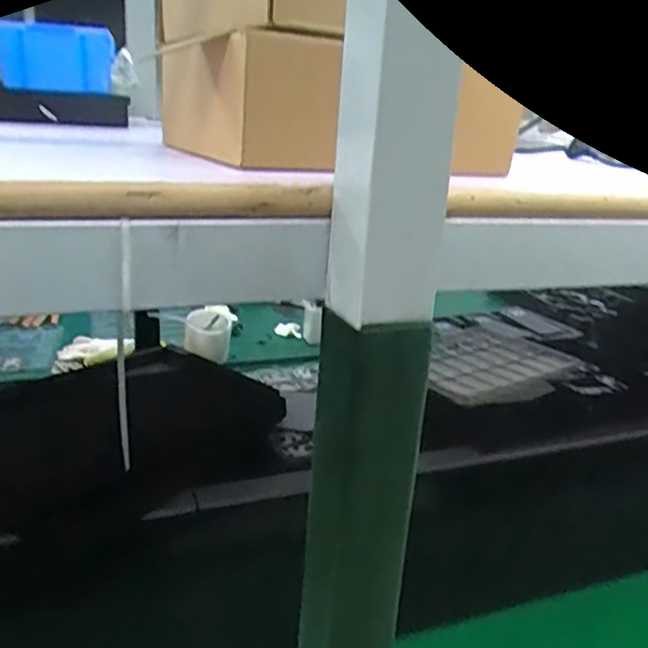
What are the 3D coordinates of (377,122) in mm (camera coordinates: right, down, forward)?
(23, -85, 271)

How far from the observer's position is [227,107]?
37.8 centimetres

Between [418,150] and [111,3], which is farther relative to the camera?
[111,3]

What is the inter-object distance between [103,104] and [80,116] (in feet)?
0.10

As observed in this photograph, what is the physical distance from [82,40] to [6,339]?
789 millimetres

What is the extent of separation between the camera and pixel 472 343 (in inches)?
51.44

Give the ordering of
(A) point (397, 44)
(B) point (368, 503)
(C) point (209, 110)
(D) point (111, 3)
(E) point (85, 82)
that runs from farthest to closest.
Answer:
(D) point (111, 3), (E) point (85, 82), (C) point (209, 110), (B) point (368, 503), (A) point (397, 44)

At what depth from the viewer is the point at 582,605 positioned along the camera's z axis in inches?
26.70

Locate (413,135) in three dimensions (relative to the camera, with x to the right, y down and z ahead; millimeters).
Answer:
(38, -81, 277)

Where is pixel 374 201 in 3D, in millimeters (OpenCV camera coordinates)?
(22, -53, 280)

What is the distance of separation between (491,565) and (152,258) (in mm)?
1506

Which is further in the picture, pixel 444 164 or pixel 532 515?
pixel 532 515

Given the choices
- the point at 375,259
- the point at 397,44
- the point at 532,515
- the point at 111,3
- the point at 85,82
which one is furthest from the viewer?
the point at 532,515

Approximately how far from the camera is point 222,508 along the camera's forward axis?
853 millimetres

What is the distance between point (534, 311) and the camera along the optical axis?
1.73m

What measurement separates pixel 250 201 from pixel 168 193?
37 millimetres

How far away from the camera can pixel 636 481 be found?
1.64 meters

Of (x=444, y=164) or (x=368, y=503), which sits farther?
(x=368, y=503)

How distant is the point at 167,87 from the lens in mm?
515

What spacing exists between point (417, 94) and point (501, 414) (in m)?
0.93

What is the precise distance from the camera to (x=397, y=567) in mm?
356

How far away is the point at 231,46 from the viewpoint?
14.39 inches

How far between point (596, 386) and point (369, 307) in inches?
40.06
